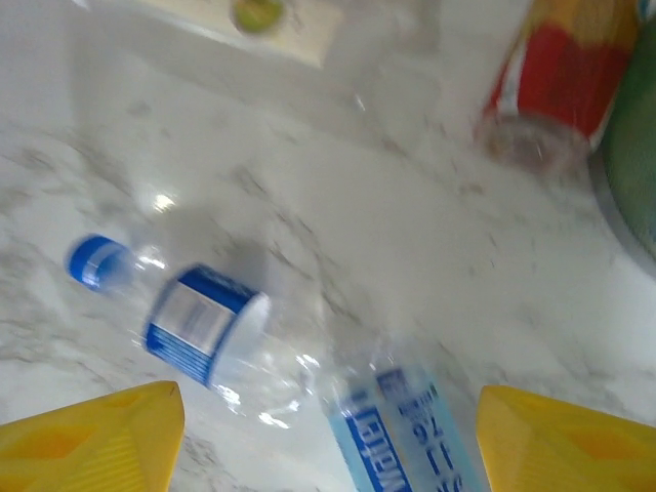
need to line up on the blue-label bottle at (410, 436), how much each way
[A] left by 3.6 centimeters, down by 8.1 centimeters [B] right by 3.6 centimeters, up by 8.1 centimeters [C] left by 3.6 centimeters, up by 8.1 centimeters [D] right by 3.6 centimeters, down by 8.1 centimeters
[D] right by 3.6 centimeters, down by 8.1 centimeters

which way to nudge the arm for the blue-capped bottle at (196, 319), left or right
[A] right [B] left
[B] left

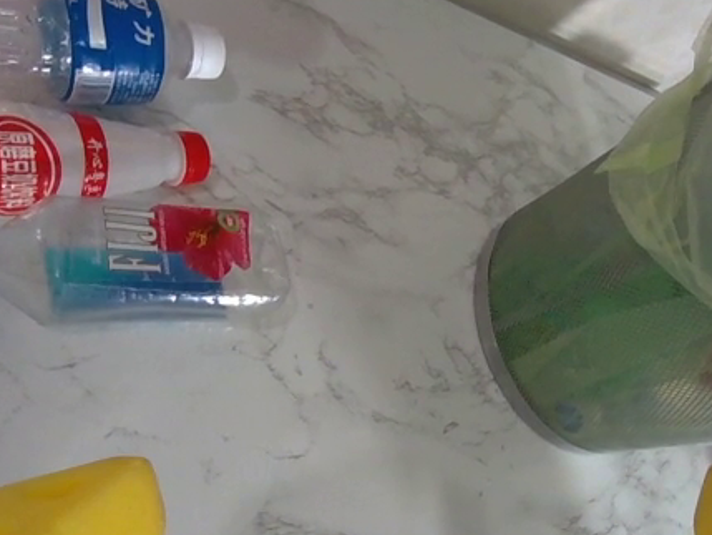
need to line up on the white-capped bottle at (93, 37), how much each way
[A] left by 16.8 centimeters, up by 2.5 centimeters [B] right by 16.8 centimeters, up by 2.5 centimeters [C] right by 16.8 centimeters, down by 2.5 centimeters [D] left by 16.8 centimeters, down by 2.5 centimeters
[A] left by 16.8 centimeters, up by 2.5 centimeters

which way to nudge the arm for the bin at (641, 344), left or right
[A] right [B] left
[A] right

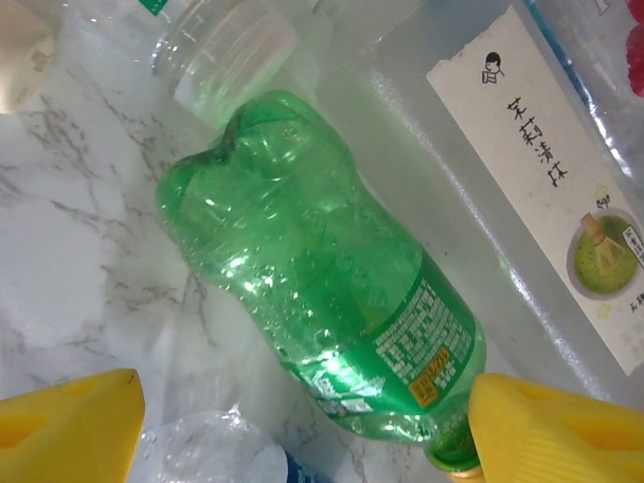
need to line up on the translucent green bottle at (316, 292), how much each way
right by 0.2 centimeters, up by 0.8 centimeters

